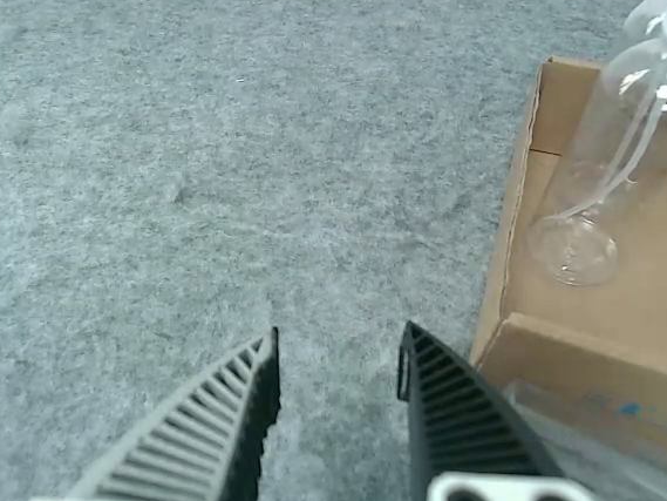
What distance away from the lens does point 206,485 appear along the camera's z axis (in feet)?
0.27

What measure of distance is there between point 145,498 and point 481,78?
0.34m

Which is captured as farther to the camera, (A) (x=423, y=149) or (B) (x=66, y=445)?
(A) (x=423, y=149)

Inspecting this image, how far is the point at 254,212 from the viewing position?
0.28 m

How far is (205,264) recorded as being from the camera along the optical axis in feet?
0.85

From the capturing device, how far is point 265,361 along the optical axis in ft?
0.37

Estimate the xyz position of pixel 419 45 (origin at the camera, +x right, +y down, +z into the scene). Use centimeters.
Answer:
(6.1, -14.6, 37.9)

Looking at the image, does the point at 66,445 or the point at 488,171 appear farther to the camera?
the point at 488,171

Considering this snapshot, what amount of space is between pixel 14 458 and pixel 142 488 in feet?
0.55

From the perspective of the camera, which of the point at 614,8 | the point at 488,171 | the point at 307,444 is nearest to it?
the point at 307,444

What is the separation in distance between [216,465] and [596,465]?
17.4cm

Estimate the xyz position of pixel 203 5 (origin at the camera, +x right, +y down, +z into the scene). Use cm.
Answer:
(-9.9, -18.6, 40.7)

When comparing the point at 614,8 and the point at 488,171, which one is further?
the point at 614,8

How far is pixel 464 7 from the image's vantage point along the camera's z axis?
16.32 inches

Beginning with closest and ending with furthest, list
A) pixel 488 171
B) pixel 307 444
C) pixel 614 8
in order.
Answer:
pixel 307 444
pixel 488 171
pixel 614 8

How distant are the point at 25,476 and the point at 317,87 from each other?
263mm

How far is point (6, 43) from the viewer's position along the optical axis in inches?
14.77

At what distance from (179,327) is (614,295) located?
0.21 m

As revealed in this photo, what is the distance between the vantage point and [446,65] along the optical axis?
36.4 centimetres

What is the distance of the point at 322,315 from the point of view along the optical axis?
24.2 centimetres

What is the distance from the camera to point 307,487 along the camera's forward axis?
0.20 meters

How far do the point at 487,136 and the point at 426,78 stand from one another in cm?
6.6

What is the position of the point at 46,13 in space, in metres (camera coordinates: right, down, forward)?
(-0.213, -0.176, 0.399)
